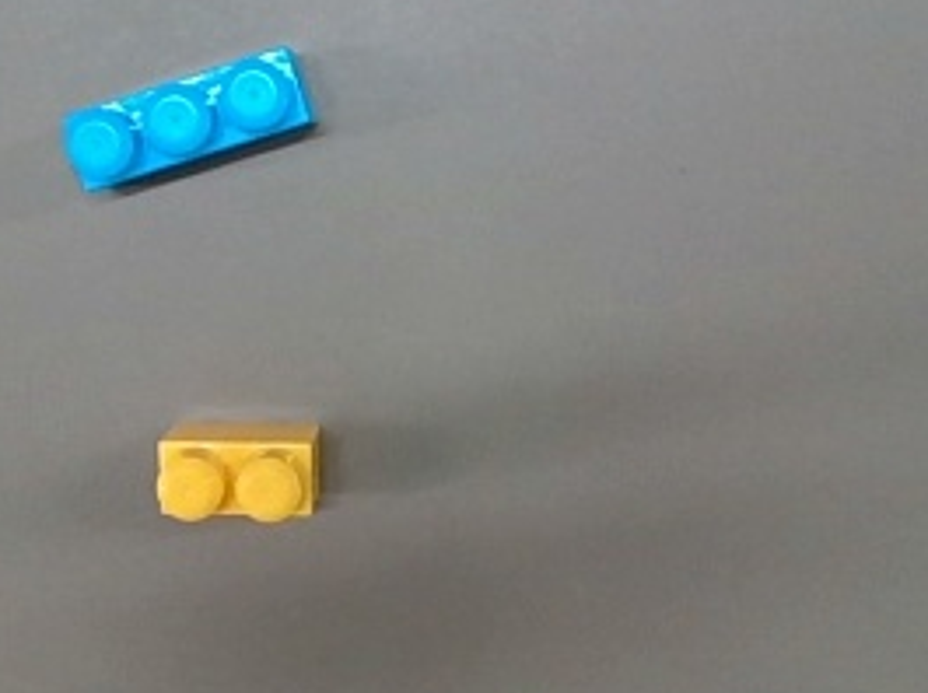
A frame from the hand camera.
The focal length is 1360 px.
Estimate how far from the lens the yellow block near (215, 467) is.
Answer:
I'd say 54.6 cm.
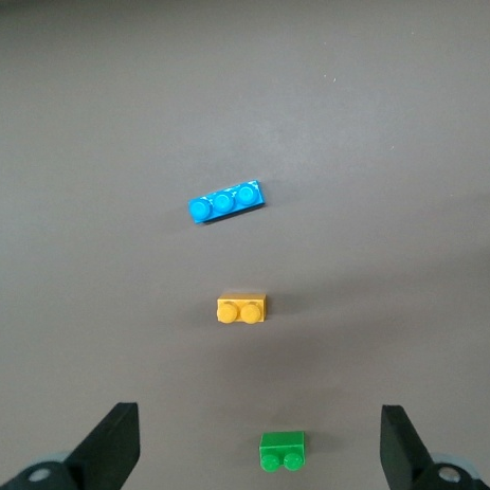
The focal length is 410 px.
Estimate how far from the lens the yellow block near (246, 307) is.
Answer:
I'd say 54.4 cm.
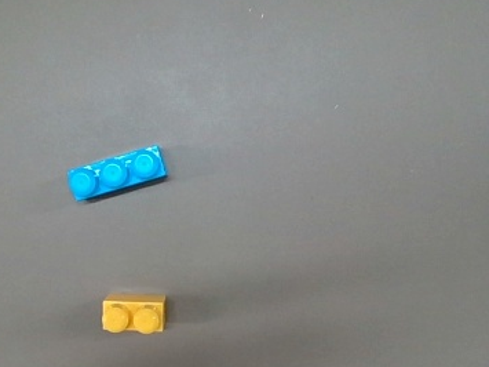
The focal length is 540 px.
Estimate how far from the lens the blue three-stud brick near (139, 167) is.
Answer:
I'd say 52.2 cm.
